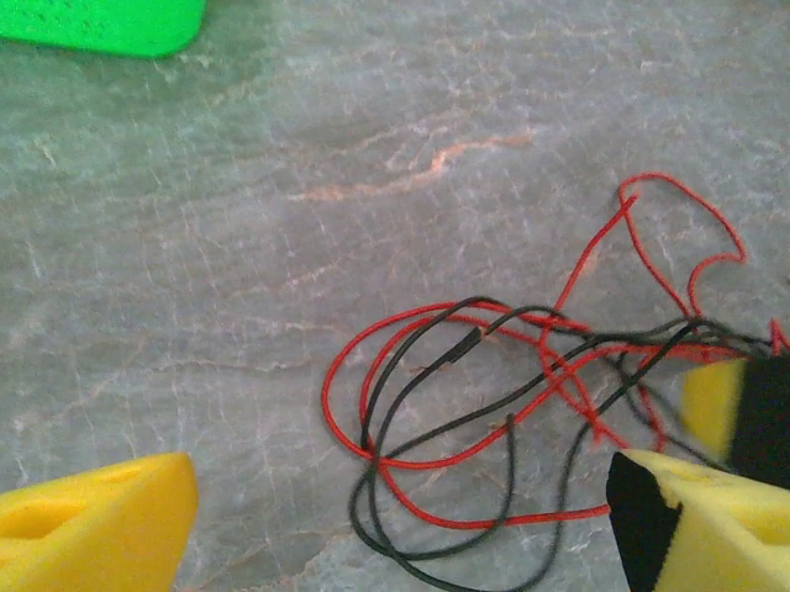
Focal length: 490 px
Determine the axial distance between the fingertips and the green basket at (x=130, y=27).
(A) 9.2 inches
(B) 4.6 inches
(A) 9.2 inches
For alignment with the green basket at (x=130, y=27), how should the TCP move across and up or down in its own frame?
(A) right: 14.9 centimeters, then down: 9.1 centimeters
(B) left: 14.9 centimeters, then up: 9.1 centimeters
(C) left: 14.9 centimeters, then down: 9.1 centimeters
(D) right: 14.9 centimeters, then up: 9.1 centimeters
(B) left: 14.9 centimeters, then up: 9.1 centimeters
